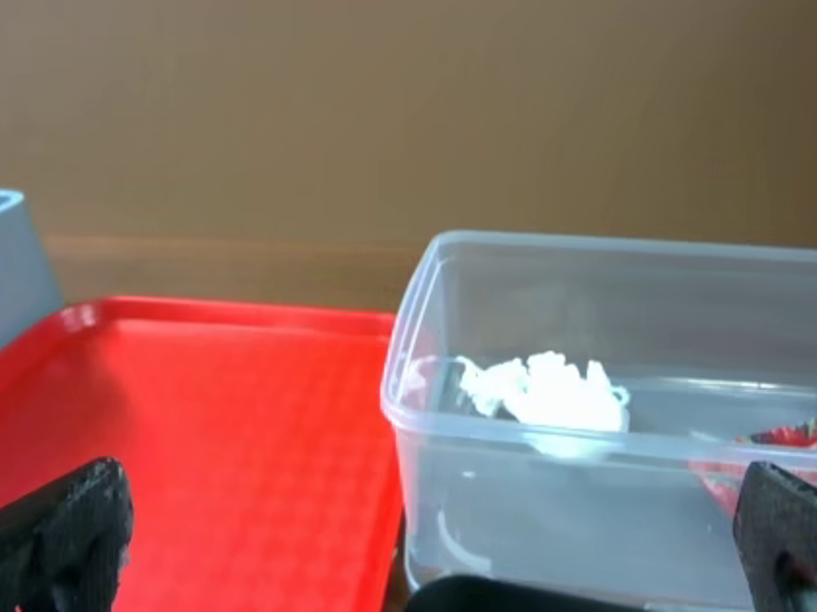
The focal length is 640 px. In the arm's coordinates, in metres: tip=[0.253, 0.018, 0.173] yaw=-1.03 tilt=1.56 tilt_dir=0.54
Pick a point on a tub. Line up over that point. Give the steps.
Tub: pixel (671, 476)
Going straight down, the gripper lands: below the picture
Gap right in the picture: about 0.087 m
Gap up in the picture: about 0.102 m
Picture right, in the arm's axes = (cos(yaw), sin(yaw)) = (cos(-1.03), sin(-1.03)) = (0.515, -0.857)
Picture up, in the arm's axes = (-sin(yaw), cos(yaw)) = (0.857, 0.515)
Move = gap right * picture right + gap up * picture up = 0.087 * (0.515, -0.857) + 0.102 * (0.857, 0.515) = (0.132, -0.022) m
Target = tip + move = (0.253, 0.018) + (0.132, -0.022) = (0.385, -0.004) m
Length of the move = sqrt(0.132^2 + (-0.022)^2) = 0.134 m
Lined up already (within 0.02 m)? 0.134 >= 0.02, so no
